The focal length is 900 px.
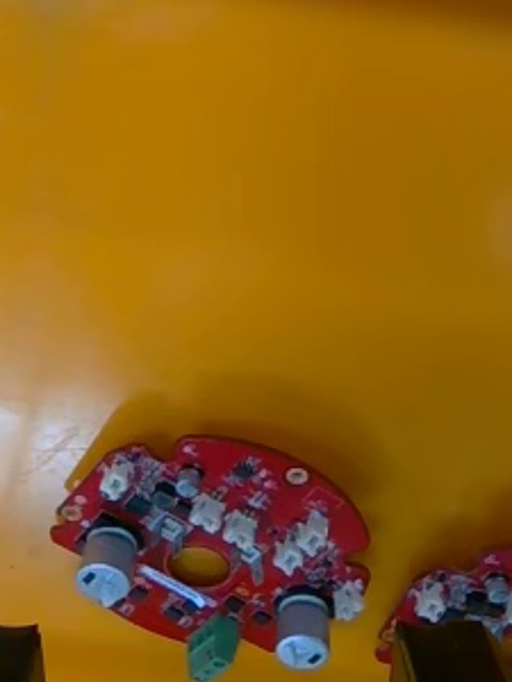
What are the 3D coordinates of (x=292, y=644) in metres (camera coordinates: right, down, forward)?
(0.011, 0.089, 0.278)

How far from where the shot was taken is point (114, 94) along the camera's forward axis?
21.6cm

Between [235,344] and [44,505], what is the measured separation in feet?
0.269

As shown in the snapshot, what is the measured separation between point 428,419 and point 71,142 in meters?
0.129

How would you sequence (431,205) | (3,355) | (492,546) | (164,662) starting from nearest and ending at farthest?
1. (431,205)
2. (3,355)
3. (492,546)
4. (164,662)

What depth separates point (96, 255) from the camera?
0.783 feet

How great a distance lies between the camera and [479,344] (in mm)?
255

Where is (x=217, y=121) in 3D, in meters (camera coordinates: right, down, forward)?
(-0.010, -0.055, 0.220)

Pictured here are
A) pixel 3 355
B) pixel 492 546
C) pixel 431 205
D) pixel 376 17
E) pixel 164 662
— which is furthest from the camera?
pixel 164 662

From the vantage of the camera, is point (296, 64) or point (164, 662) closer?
point (296, 64)

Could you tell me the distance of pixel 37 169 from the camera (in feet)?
0.741

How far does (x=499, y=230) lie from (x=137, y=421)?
0.116 meters

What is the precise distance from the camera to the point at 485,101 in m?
0.219

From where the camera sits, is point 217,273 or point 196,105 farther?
point 217,273

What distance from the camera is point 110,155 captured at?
0.736ft

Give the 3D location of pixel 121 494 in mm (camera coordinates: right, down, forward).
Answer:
(-38, 43, 260)

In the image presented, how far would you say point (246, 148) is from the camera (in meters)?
0.224

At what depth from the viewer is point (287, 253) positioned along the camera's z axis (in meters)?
0.239

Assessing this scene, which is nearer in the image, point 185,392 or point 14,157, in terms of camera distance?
point 14,157

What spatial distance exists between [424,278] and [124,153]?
0.286ft

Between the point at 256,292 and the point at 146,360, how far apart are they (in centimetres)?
3.8

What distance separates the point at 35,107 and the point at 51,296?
0.053m

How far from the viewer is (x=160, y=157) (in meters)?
0.225
